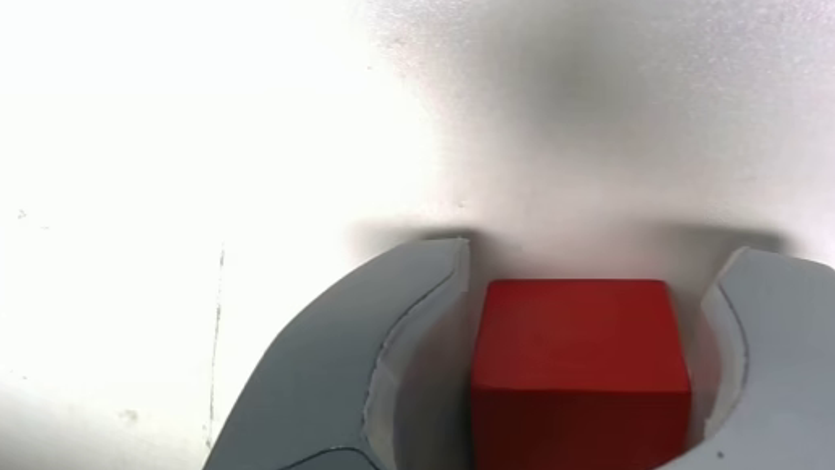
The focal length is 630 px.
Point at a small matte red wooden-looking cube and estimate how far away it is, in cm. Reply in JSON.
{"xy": [580, 384], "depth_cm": 11.2}
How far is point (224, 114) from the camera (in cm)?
13.5
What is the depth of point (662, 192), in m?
0.132
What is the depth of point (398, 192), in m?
0.139
